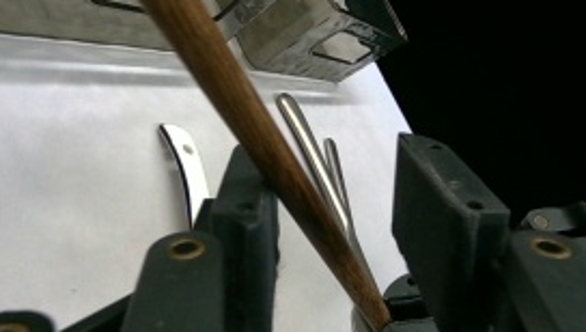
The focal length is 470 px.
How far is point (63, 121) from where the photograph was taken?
7.71 inches

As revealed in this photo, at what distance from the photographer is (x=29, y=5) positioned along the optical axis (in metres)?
0.18

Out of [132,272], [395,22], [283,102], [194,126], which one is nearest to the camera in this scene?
[132,272]

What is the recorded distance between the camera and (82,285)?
0.569 ft

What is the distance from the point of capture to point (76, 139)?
19.7cm

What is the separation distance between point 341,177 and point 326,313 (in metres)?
0.11

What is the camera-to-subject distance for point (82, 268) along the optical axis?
176mm

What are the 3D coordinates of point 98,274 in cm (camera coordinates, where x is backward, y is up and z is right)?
(-17.9, -4.1, -7.3)

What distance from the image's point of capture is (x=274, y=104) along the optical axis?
33.8 centimetres

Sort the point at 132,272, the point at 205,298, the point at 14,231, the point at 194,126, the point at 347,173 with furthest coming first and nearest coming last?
the point at 347,173 > the point at 194,126 > the point at 132,272 > the point at 14,231 > the point at 205,298

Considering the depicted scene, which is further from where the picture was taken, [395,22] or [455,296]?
[395,22]

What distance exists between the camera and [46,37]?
205mm

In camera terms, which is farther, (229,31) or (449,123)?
(449,123)

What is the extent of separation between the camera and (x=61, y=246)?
6.83 inches

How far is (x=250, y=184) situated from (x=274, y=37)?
0.812 ft

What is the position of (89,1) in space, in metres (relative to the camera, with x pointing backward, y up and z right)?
(-0.193, 0.069, -0.085)

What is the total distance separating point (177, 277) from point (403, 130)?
0.49 metres

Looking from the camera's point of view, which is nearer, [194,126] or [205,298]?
[205,298]

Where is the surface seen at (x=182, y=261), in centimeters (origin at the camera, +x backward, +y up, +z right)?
(-6.6, -1.3, -1.6)

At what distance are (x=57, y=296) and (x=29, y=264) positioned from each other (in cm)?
1.5

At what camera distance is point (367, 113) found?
46.5 centimetres

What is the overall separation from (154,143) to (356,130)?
23.6 centimetres
